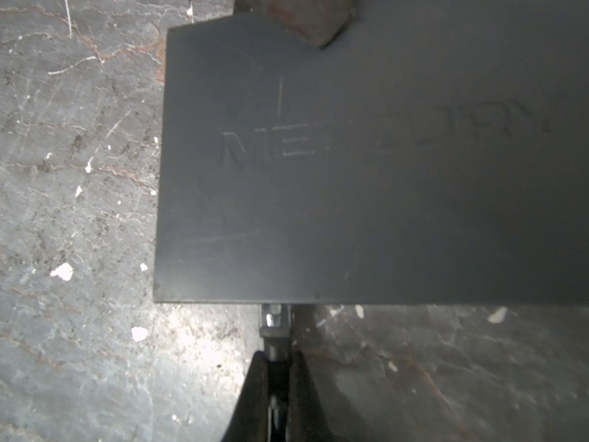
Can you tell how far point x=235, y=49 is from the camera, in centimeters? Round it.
Approx. 10 centimeters.

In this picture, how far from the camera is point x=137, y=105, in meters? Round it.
Approx. 0.13 meters.

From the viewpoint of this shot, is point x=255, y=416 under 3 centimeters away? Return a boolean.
False

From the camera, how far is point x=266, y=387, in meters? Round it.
Approx. 0.07 meters.

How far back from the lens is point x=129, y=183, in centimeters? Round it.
Approx. 12 centimeters.

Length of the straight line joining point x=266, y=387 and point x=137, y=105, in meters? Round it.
Approx. 0.14 meters.

